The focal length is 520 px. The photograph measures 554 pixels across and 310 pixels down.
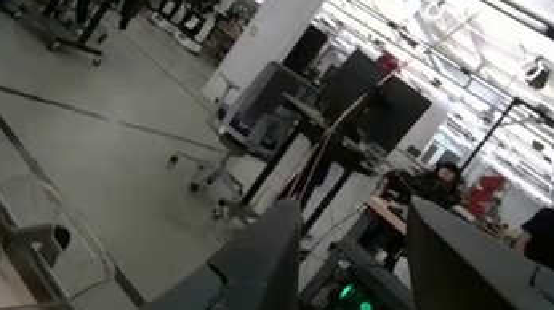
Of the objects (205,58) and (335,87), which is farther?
(205,58)

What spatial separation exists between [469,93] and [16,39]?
4.144 m

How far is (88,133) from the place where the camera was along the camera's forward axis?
3.746 metres

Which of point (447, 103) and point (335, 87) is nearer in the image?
point (335, 87)

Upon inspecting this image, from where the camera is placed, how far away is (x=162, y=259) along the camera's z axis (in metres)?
2.855

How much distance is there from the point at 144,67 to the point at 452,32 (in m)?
3.356

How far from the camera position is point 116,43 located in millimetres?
6104

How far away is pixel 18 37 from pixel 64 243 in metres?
4.509

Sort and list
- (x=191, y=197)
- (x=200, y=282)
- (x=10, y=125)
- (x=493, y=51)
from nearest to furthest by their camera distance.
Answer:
(x=200, y=282) → (x=10, y=125) → (x=191, y=197) → (x=493, y=51)

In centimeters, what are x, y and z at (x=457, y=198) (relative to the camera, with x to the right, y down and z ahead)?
(118.7, 28.9, 339.5)

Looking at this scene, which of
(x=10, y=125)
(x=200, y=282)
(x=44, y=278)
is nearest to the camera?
(x=200, y=282)

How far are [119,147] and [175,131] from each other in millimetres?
1041

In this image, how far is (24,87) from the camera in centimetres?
378.0

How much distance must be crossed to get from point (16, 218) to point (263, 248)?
67.8 cm

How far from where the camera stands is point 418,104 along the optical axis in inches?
130.53

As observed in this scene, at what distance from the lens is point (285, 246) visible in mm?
84

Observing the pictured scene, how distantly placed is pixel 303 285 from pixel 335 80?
1.368 metres

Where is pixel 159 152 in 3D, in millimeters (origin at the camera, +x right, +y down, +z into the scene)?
(-946, -24, 4291)

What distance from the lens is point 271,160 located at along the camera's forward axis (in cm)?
370.6

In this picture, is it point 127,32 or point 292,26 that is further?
point 127,32

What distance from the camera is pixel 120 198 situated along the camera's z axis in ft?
10.451

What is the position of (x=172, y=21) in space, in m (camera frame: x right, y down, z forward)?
(-1.140, -1.464, 5.718)

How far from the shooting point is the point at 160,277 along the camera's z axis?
270.2 cm
